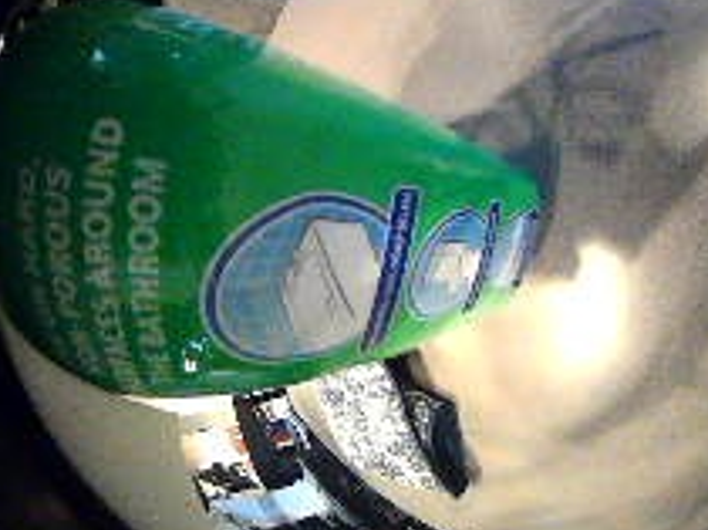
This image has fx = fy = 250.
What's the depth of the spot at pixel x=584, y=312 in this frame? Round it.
8 cm
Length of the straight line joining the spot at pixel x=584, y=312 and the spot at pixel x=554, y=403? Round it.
5 cm
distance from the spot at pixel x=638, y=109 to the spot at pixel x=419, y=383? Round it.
19 cm
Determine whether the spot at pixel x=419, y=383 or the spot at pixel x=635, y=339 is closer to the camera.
The spot at pixel x=635, y=339
